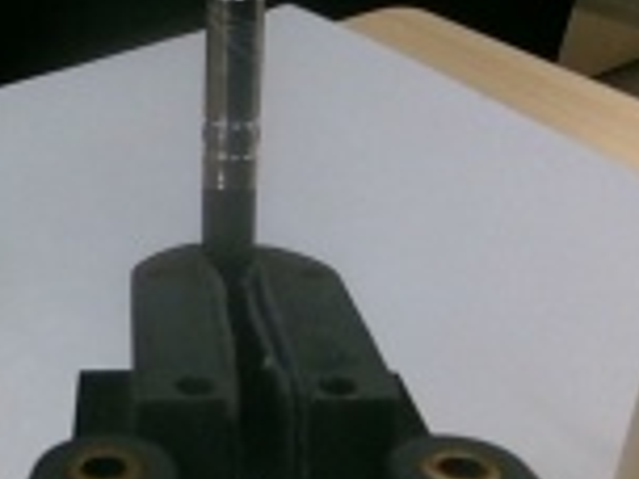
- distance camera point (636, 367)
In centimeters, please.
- It's 35.0 centimeters away.
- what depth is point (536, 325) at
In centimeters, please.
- Roughly 36.8 centimeters from the viewpoint.
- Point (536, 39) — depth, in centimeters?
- That's 144.6 centimeters.
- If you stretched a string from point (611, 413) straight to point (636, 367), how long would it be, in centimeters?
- 2.8 centimeters or so.
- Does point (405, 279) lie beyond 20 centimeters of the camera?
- yes
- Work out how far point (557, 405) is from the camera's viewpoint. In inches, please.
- Point (557, 405) sits about 13.1 inches away.
